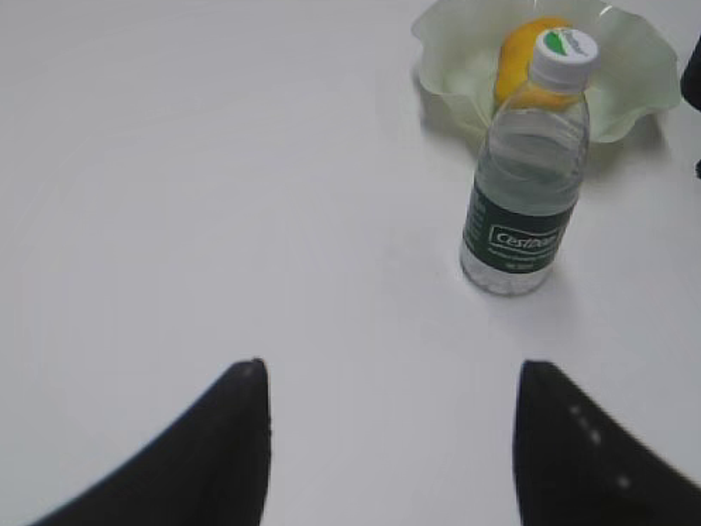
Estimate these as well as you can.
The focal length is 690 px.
Can you tell how far the surface at x=397, y=140 is from the camera? Tell me briefly.
Answer:
Its depth is about 53.3cm.
Give the depth of the bottle at pixel x=529, y=171 relative to the camera. Tell me briefly.
Answer:
Looks like 36.3cm.
What distance separates the surface at x=445, y=253 from the camera? Tell me briefly.
Answer:
About 46.0cm.
Does the surface at x=412, y=436 appear deeper in the image than the surface at x=215, y=175?
Answer:
No.
